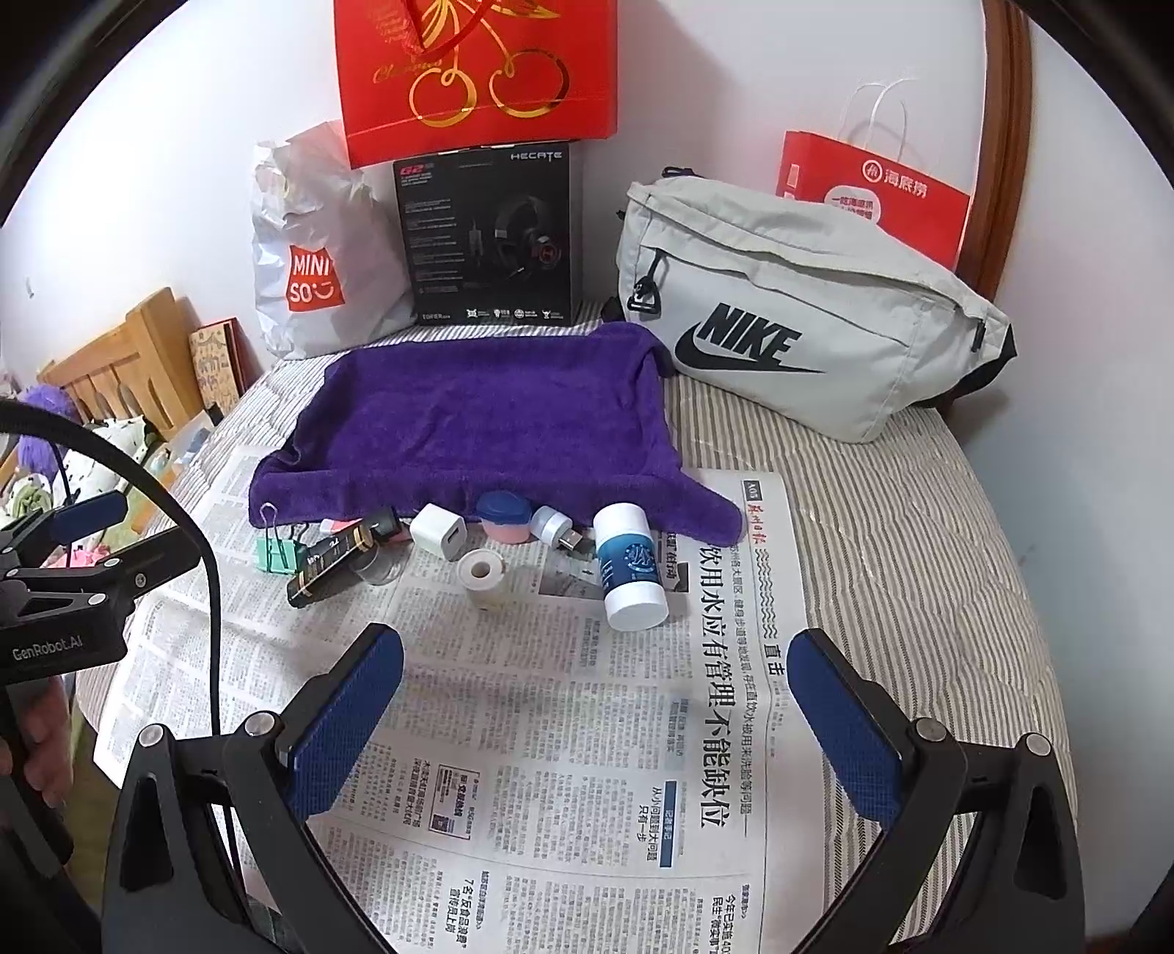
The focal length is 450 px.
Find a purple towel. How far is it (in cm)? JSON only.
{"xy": [560, 422], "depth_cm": 39.5}
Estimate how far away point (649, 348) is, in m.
0.414
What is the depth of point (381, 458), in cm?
36.5
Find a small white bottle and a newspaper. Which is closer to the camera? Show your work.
Small white bottle: pixel (629, 574), depth ≈ 25.5 cm
Newspaper: pixel (560, 780), depth ≈ 20.3 cm
Compare the depths: 20.3 < 25.5
Answer: newspaper
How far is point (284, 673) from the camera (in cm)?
22.6
